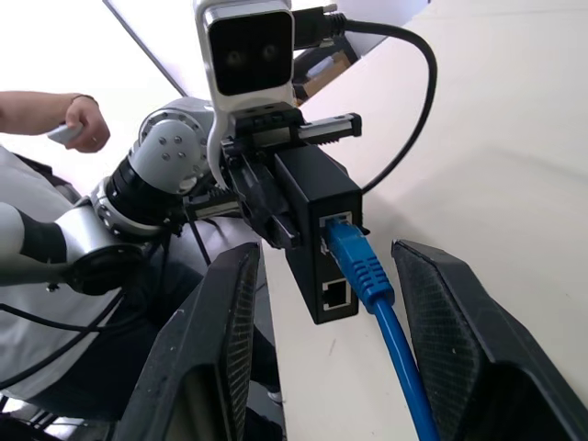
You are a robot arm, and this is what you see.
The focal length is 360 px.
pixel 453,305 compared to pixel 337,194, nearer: pixel 453,305
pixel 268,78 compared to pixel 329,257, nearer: pixel 329,257
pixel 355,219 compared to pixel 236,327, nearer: pixel 236,327
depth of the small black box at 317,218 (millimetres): 123
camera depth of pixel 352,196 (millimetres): 124
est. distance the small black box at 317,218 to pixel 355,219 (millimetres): 14
